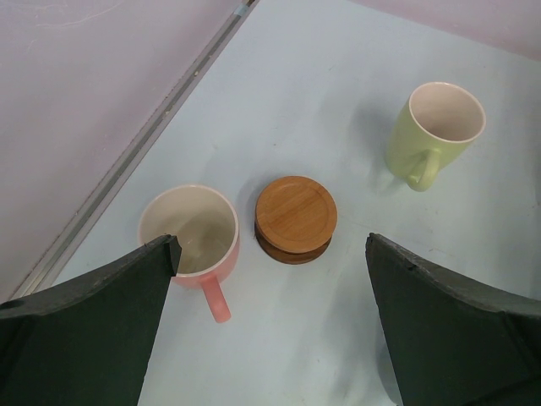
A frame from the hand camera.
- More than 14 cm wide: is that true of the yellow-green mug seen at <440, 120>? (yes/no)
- No
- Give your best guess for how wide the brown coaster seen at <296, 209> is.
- Roughly 8.7 cm
